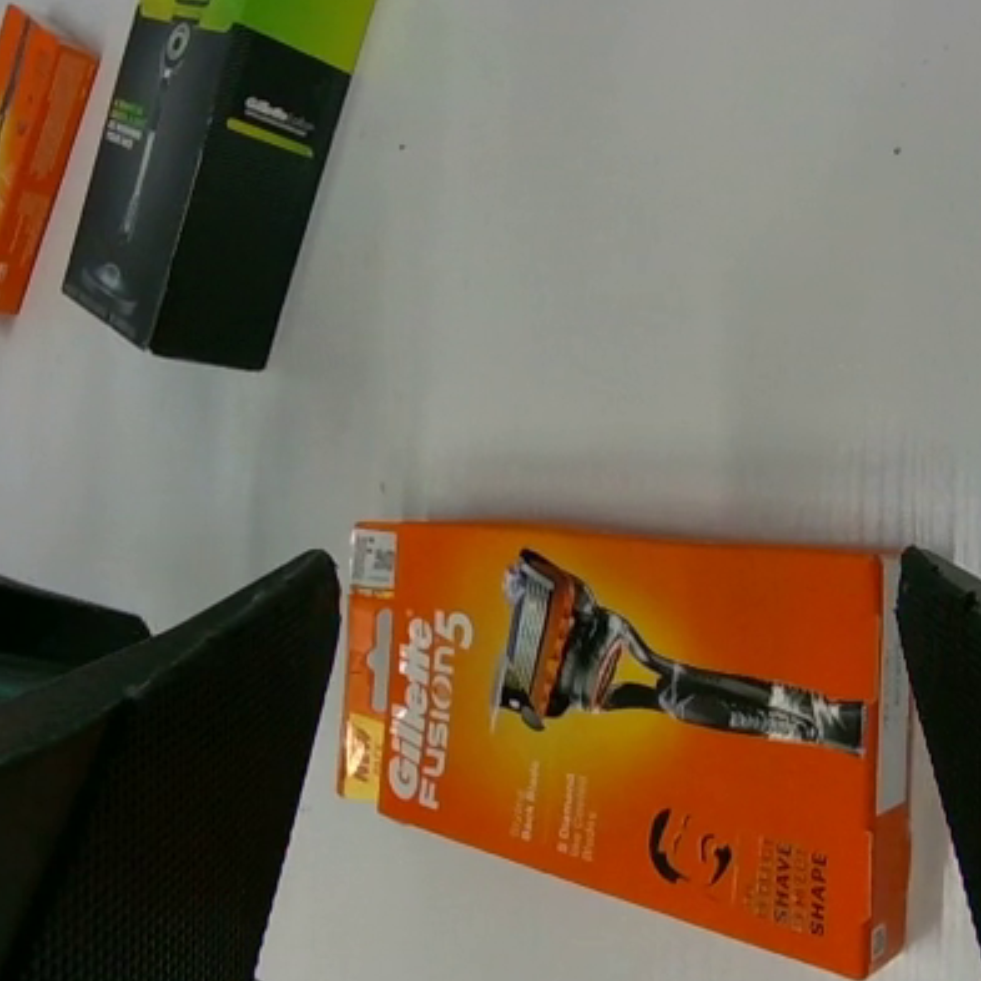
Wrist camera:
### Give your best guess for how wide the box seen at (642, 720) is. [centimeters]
About 9.7 centimeters across.

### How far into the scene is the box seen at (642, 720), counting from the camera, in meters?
The camera is 0.266 meters from the box seen at (642, 720).

